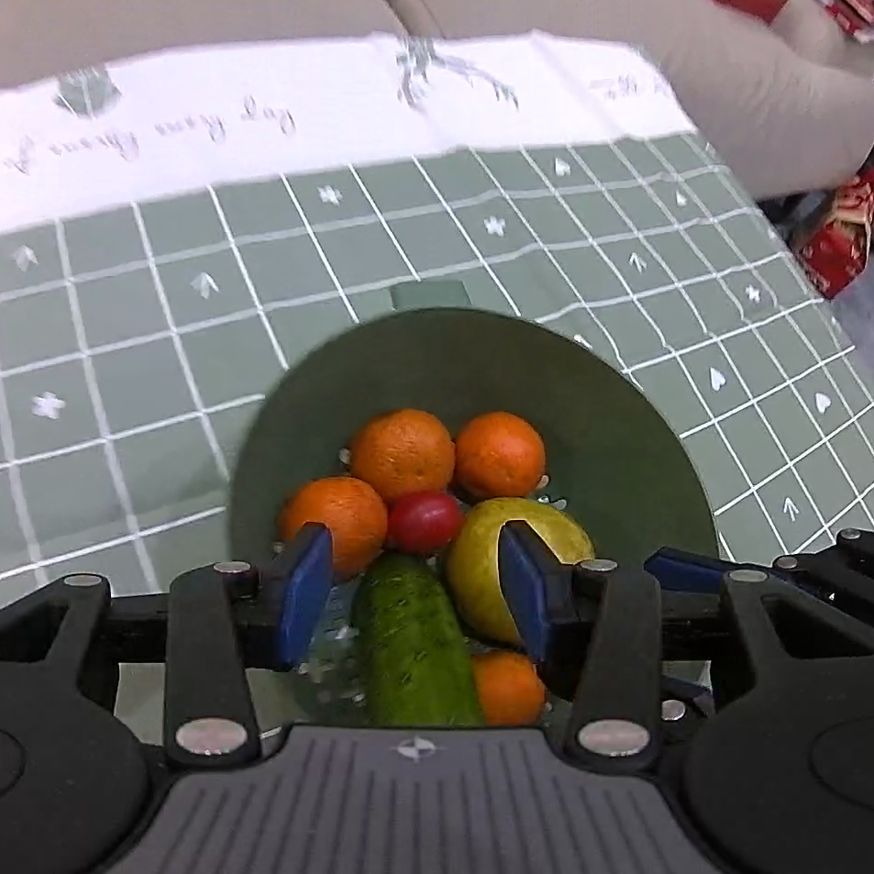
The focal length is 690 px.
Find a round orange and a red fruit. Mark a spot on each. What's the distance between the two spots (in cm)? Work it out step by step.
Round orange: pixel (501, 451), depth ~ 30.1 cm
Red fruit: pixel (424, 522), depth ~ 27.8 cm
Difference in the image plane ~ 4.3 cm
Depth difference = 30.1 - 27.8 = 2.3 cm
Distance = sqrt(difference in the image plane**2 + depth difference**2) = sqrt(4.3**2 + 2.3**2) = 4.9 cm
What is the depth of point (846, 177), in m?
1.125
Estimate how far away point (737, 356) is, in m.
0.440
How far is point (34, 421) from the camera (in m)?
0.288
